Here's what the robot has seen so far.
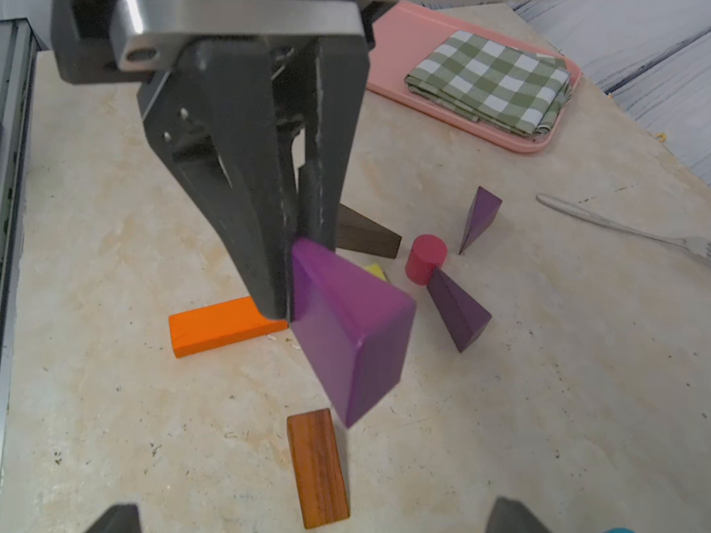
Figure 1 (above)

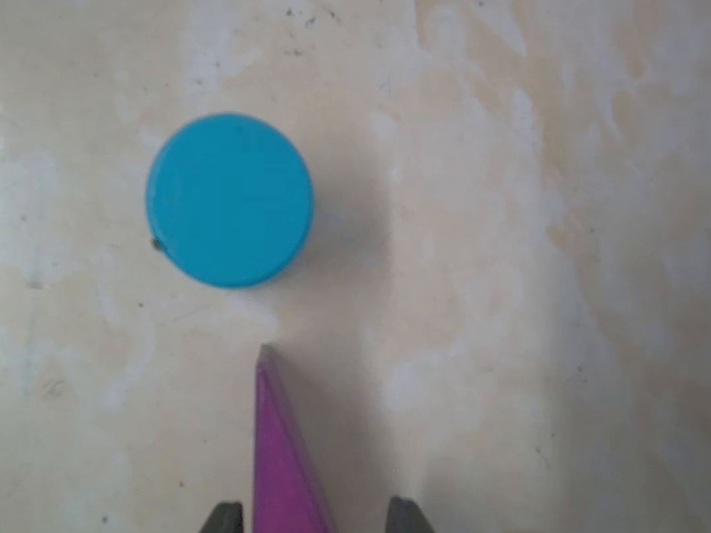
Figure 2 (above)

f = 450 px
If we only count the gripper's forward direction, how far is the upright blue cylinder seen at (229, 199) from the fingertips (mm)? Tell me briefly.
14 millimetres ahead.
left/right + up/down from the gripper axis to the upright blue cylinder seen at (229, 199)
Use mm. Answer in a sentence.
Slide 17 millimetres to the left and 60 millimetres up.
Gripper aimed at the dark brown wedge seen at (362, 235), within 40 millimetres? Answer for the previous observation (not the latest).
no
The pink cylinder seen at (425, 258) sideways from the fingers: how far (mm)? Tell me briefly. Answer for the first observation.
About 85 millimetres to the right.
